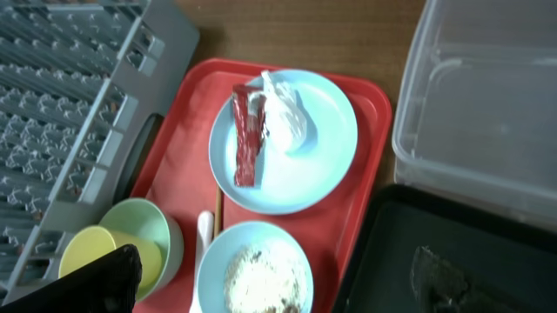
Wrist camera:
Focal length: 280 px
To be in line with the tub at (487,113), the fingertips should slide 22 cm right.
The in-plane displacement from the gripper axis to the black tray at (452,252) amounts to 17 cm right and 13 cm down.
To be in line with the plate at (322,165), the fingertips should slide 5 cm right.
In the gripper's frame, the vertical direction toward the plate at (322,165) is down.
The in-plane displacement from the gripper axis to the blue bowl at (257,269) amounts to 2 cm left and 17 cm down.
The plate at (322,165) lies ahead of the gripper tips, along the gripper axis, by 22 cm.
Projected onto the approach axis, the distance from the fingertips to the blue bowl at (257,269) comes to 15 cm.
